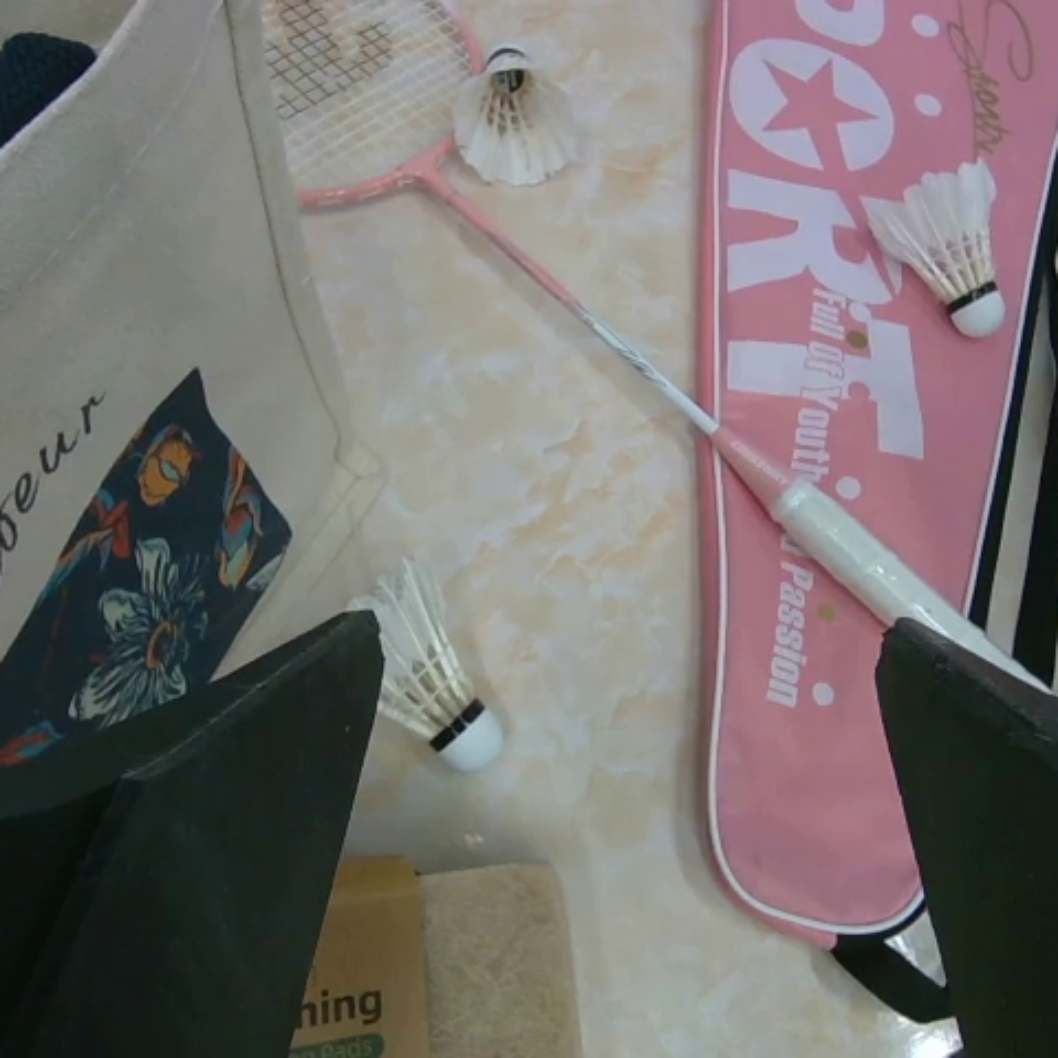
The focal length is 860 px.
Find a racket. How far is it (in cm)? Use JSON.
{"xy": [369, 76], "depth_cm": 47.2}
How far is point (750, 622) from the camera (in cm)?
37.9
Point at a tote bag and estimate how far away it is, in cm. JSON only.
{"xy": [133, 461], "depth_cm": 22.9}
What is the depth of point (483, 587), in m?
0.38
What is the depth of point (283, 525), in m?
0.33
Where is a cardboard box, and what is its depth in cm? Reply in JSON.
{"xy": [364, 1003], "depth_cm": 27.0}
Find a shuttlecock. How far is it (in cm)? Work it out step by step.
Location: (937, 230)
Opposite edges: (924, 177), (976, 336)
Span in pixels = √((976 - 924)² + (336 - 177)²) = 167 px
Physical span ≈ 8.7 cm
Depth = focal length × physical span / span in pixels = 860 × 8.7 / 167 = 44.8 cm
